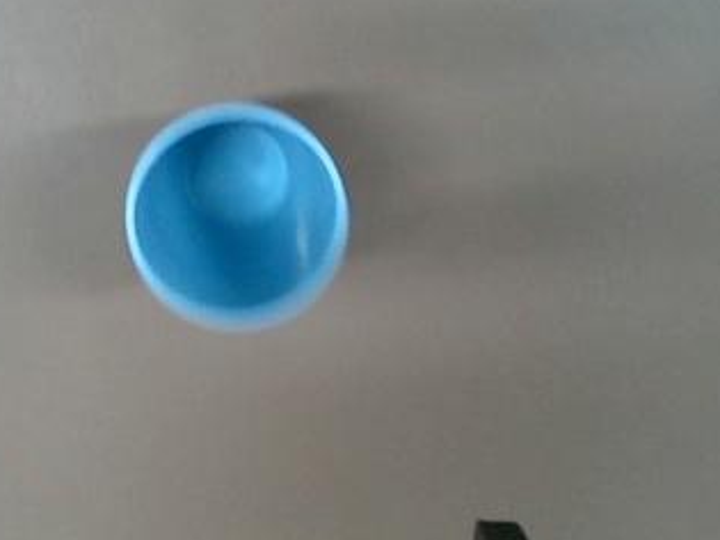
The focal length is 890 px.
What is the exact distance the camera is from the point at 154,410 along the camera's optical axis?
42.4 centimetres

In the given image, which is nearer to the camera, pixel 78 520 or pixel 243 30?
pixel 243 30

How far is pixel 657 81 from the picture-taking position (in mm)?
421

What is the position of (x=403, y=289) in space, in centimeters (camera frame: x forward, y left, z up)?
(42.8, -2.0, -0.9)

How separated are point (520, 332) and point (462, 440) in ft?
0.20

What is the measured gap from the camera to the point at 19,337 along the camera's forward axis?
0.41 m

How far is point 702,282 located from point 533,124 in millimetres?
118

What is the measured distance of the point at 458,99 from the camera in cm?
40.9

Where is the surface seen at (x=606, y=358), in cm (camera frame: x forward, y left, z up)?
(45.3, -12.1, -4.3)

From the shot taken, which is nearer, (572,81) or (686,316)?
(572,81)

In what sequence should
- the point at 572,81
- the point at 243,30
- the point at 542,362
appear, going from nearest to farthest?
the point at 243,30, the point at 572,81, the point at 542,362

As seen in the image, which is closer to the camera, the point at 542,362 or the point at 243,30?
the point at 243,30

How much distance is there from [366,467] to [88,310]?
15.8 centimetres

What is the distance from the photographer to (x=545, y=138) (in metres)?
0.42

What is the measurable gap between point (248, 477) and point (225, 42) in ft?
0.69

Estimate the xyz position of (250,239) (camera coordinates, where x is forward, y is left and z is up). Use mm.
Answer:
(397, 50, 14)

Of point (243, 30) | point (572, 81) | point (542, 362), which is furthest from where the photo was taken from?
point (542, 362)

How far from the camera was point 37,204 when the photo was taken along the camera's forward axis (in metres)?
0.39

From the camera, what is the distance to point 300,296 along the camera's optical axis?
311 mm

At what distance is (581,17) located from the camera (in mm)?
408

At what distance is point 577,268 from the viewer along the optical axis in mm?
439

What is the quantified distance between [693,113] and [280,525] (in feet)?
0.93

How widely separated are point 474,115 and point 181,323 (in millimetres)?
167
